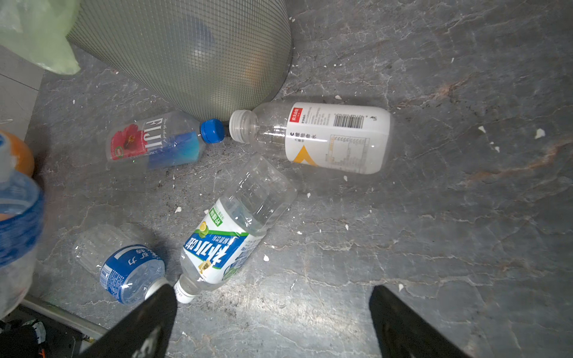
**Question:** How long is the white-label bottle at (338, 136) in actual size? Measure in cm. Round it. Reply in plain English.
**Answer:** The span of the white-label bottle at (338, 136) along its longest direction is 19 cm.

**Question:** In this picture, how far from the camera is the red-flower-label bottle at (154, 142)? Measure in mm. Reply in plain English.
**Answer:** The red-flower-label bottle at (154, 142) appears at a camera distance of 269 mm.

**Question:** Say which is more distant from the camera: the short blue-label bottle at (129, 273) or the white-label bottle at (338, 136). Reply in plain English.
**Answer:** Comparing the white-label bottle at (338, 136) and the short blue-label bottle at (129, 273), the more distant object is the short blue-label bottle.

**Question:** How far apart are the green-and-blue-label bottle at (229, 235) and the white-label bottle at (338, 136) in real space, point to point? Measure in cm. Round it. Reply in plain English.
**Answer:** A string stretched from the green-and-blue-label bottle at (229, 235) to the white-label bottle at (338, 136) would measure 15 cm.

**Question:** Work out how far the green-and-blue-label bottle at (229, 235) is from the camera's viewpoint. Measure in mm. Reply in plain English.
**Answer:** The green-and-blue-label bottle at (229, 235) lies at roughly 222 mm from the camera.

